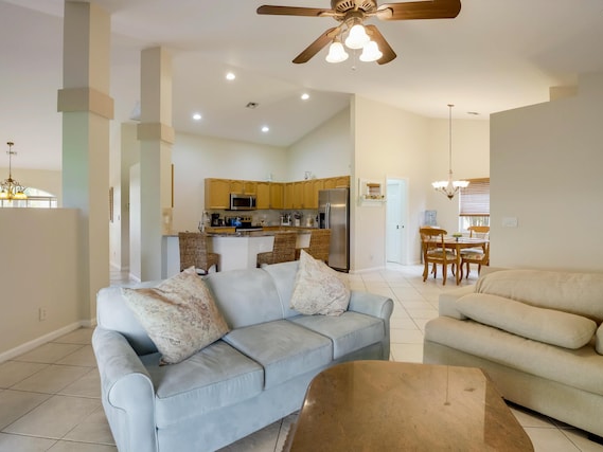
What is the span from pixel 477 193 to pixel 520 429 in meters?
6.96

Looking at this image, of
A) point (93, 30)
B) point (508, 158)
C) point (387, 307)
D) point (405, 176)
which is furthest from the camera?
point (405, 176)

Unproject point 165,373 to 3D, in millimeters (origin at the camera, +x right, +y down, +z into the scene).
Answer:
(-670, 728, 1599)

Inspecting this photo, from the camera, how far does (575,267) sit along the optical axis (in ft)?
12.1

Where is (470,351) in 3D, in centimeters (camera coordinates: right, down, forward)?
(114, 85, 217)

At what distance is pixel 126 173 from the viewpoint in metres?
6.93

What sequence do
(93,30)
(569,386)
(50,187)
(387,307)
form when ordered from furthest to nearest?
1. (50,187)
2. (93,30)
3. (387,307)
4. (569,386)

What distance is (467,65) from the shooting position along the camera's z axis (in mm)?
4290

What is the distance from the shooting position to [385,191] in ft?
23.0

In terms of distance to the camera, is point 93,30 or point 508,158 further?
point 508,158

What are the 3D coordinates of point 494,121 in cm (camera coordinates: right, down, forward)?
(253, -137, 422)

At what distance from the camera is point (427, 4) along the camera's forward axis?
2.25 metres

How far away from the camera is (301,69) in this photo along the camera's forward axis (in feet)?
17.3

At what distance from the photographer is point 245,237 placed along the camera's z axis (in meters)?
4.62

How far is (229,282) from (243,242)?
91.1 inches

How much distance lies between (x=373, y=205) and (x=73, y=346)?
18.2 ft

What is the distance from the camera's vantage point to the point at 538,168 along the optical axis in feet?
12.8

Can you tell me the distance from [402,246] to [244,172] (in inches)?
176

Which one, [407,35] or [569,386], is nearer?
[569,386]

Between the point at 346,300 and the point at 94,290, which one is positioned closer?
the point at 346,300

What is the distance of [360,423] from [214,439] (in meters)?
0.82

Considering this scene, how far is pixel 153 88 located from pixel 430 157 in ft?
20.5

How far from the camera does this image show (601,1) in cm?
264
